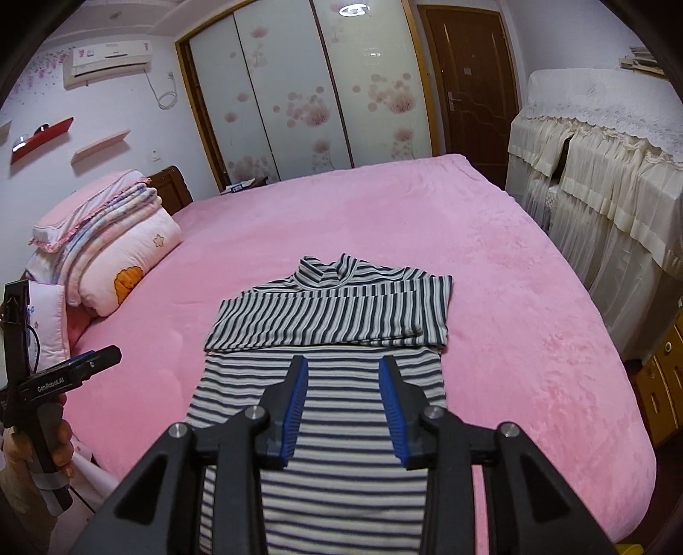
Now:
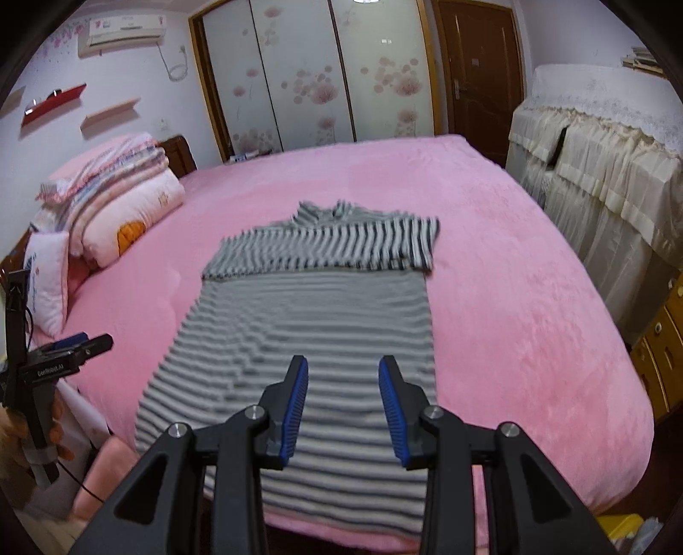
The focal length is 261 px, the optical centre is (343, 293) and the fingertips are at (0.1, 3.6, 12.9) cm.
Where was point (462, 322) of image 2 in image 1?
[478, 408]
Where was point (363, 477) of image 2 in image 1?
out of view
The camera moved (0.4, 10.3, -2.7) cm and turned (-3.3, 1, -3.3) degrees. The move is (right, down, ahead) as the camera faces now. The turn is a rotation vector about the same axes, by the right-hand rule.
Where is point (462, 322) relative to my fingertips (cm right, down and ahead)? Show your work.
In image 1: (478, 408)
Lens distortion: too large to triangulate
Depth ≈ 32.5 cm
Right of the camera ≈ 16.0 cm
Down from the camera ≈ 4.0 cm
Offset = (right, down, depth) - fingertips = (16.0, 4.0, 32.5) - (0.1, 3.6, 12.9) = (15.9, 0.4, 19.6) cm
Between the fingers? no
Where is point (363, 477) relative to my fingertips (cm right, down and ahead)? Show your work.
In image 1: out of view, so can't triangulate
Depth ≈ 20.6 cm
Right of the camera ≈ 1.9 cm
Down from the camera ≈ 17.9 cm
Offset = (right, down, depth) - fingertips = (1.9, 17.9, 20.6) - (0.1, 3.6, 12.9) = (1.8, 14.3, 7.7) cm
Between the fingers? no
